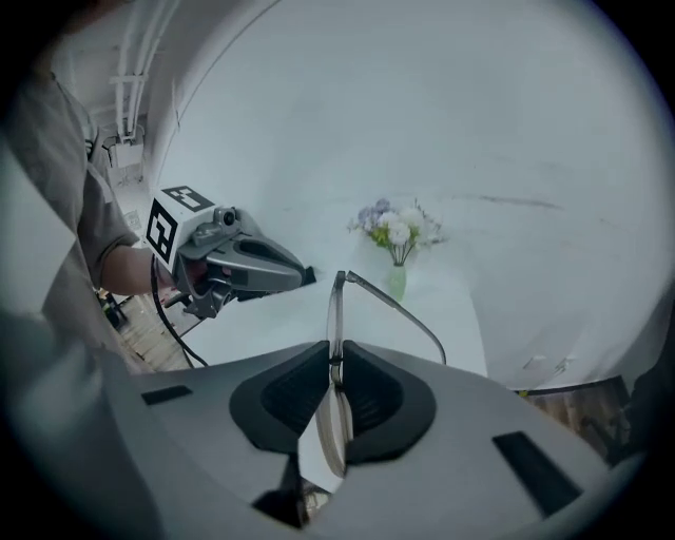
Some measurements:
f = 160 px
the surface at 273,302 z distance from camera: 23.1 in.
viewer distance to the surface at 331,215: 22.3 in.
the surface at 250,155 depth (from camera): 22.7 in.
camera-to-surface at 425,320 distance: 16.2 in.
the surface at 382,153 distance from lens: 15.4 in.
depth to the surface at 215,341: 17.4 in.
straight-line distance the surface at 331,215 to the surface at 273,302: 15.6 in.
